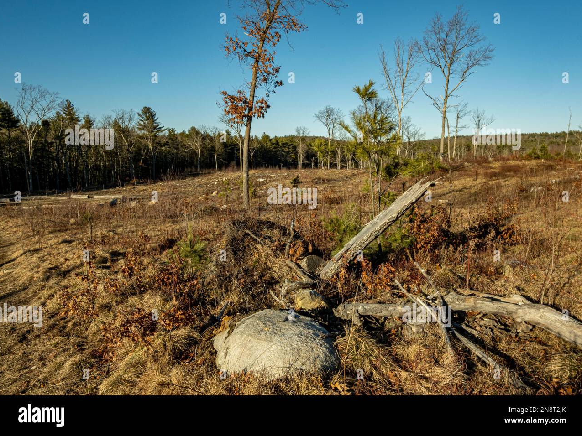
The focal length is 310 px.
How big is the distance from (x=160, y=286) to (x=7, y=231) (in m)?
10.6

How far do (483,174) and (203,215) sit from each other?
1601cm

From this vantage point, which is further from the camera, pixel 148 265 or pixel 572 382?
pixel 148 265

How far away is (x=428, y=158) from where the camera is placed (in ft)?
56.2

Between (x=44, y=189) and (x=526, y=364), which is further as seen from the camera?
(x=44, y=189)

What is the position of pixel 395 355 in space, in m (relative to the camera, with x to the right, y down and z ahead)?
(1.39, 1.83, 4.08)

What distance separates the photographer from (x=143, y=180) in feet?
114

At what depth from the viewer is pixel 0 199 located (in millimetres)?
20819

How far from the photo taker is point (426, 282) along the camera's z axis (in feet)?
18.0

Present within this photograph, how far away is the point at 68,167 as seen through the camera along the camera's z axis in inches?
1309

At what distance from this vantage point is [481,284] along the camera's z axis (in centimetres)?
551

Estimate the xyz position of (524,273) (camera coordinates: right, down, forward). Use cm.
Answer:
(424, 101, 558)

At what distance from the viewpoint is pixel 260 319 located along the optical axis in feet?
14.5

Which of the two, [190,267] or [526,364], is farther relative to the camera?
[190,267]

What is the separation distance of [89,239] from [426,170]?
13923 mm

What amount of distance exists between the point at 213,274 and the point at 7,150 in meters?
38.0

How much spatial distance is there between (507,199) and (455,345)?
26.8 ft

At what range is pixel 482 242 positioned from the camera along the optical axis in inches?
286

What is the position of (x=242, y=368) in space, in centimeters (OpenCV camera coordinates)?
(-59, 182, 372)

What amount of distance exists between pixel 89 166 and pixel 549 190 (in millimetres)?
44090

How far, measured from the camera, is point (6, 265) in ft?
29.2

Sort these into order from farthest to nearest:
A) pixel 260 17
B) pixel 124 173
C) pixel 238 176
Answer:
pixel 124 173 → pixel 238 176 → pixel 260 17
